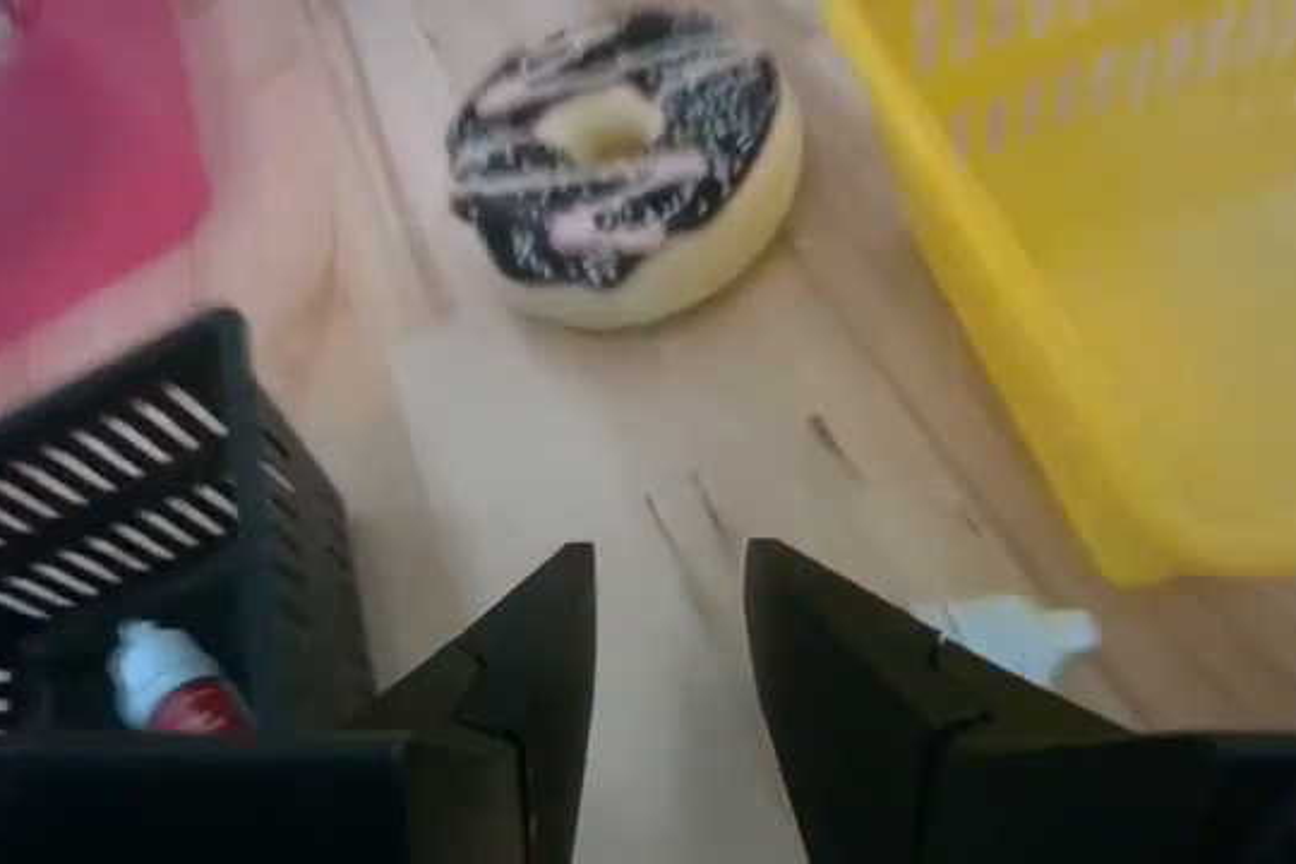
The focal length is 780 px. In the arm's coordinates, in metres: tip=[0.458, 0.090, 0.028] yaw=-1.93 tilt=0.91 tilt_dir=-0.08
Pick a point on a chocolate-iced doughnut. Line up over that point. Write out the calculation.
Chocolate-iced doughnut: at (627, 128)
Going straight down, the gripper lands at: (736, 641)
Offset right in the picture ≈ -0.010 m
Offset up in the picture ≈ 0.109 m
Picture right, in the arm's axes = (cos(yaw), sin(yaw)) = (cos(-1.93), sin(-1.93)) = (-0.352, -0.936)
Picture up, in the arm's axes = (-sin(yaw), cos(yaw)) = (0.936, -0.352)
Move = offset right × picture right + offset up × picture up = -0.010 × (-0.352, -0.936) + 0.109 × (0.936, -0.352) = (0.106, -0.029) m
Goal = tip + move = (0.458, 0.090) + (0.106, -0.029) = (0.564, 0.061) m
Distance to move = √(0.106² + (-0.029)²) = 0.110 m
Lined up before the move (within 0.02 m)? 0.110 ≥ 0.02, so no
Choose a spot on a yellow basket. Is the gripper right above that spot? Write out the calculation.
Yellow basket: at (1126, 135)
Going straight down, the gripper lands at: (736, 641)
Offset right in the picture ≈ 0.091 m
Offset up in the picture ≈ 0.096 m
Picture right, in the arm's axes = (cos(yaw), sin(yaw)) = (cos(-1.93), sin(-1.93)) = (-0.352, -0.936)
Picture up, in the arm's axes = (-sin(yaw), cos(yaw)) = (0.936, -0.352)
Move = offset right × picture right + offset up × picture up = 0.091 × (-0.352, -0.936) + 0.096 × (0.936, -0.352) = (0.058, -0.119) m
Goal = tip + move = (0.458, 0.090) + (0.058, -0.119) = (0.516, -0.029) m
Distance to move = √(0.058² + (-0.119)²) = 0.132 m
Lined up (within 0.02 m)? 0.132 ≥ 0.02, so no
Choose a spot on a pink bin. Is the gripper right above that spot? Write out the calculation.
Pink bin: at (39, 190)
Going straight down, the gripper lands at: (736, 641)
Offset right in the picture ≈ -0.222 m
Offset up in the picture ≈ 0.169 m
Picture right, in the arm's axes = (cos(yaw), sin(yaw)) = (cos(-1.93), sin(-1.93)) = (-0.352, -0.936)
Picture up, in the arm's axes = (-sin(yaw), cos(yaw)) = (0.936, -0.352)
Move = offset right × picture right + offset up × picture up = -0.222 × (-0.352, -0.936) + 0.169 × (0.936, -0.352) = (0.236, 0.148) m
Goal = tip + move = (0.458, 0.090) + (0.236, 0.148) = (0.694, 0.238) m
Distance to move = √(0.236² + 0.148²) = 0.279 m
Lined up (within 0.02 m)? 0.279 ≥ 0.02, so no
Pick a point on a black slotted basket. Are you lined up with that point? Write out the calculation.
Black slotted basket: at (135, 502)
Going straight down, the gripper lands at: (736, 641)
Offset right in the picture ≈ -0.119 m
Offset up in the picture ≈ 0.032 m
Picture right, in the arm's axes = (cos(yaw), sin(yaw)) = (cos(-1.93), sin(-1.93)) = (-0.352, -0.936)
Picture up, in the arm's axes = (-sin(yaw), cos(yaw)) = (0.936, -0.352)
Move = offset right × picture right + offset up × picture up = -0.119 × (-0.352, -0.936) + 0.032 × (0.936, -0.352) = (0.072, 0.100) m
Goal = tip + move = (0.458, 0.090) + (0.072, 0.100) = (0.530, 0.190) m
Distance to move = √(0.072² + 0.100²) = 0.123 m
Lined up (within 0.02 m)? 0.123 ≥ 0.02, so no
